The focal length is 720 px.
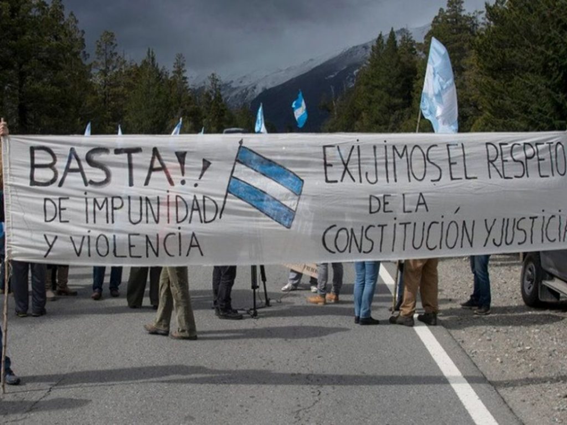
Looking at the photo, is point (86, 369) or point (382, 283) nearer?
point (86, 369)

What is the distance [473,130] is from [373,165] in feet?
71.7

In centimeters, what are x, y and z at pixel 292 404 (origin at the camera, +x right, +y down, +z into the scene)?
(7, 155, 584)

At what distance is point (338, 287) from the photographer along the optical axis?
9.97 metres

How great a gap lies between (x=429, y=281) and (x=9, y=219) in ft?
15.1

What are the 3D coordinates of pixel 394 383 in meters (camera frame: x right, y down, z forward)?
(0.98, 1.50, 6.35)

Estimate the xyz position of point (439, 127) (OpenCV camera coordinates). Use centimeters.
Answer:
(199, -109, 921)

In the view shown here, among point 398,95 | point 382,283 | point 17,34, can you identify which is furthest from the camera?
point 398,95

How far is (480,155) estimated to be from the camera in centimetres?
666

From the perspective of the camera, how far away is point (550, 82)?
17594 millimetres

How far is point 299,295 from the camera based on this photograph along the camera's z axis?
415 inches

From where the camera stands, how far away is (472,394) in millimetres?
6039

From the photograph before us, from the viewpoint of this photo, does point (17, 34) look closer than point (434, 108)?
No

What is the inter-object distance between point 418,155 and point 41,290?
17.1ft

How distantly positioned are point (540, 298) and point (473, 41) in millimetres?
16964

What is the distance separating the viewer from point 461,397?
234 inches

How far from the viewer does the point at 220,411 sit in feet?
18.6

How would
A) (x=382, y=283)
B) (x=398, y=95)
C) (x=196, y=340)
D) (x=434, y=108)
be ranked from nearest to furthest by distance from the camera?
(x=196, y=340), (x=434, y=108), (x=382, y=283), (x=398, y=95)

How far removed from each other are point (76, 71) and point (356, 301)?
121 ft

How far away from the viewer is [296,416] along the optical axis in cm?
557

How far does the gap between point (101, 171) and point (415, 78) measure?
56958mm

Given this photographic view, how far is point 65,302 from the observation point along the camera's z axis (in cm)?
1009
